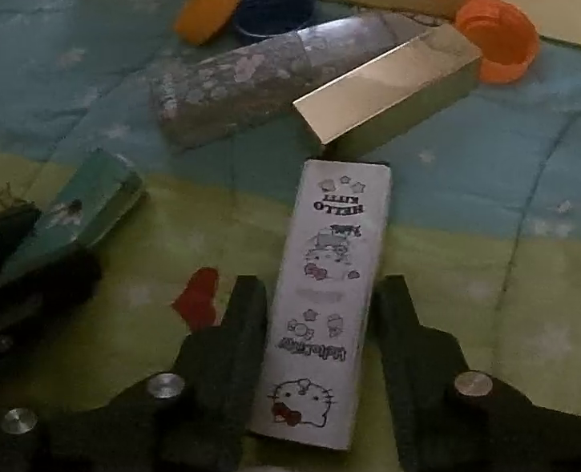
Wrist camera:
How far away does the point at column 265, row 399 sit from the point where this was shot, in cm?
11.3 cm
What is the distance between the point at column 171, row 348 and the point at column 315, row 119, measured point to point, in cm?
7.6 cm
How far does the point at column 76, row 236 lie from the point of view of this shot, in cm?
13.5 cm
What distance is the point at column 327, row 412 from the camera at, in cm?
11.0 cm
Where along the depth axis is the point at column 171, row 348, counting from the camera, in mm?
132 mm
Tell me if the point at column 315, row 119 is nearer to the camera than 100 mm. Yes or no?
no
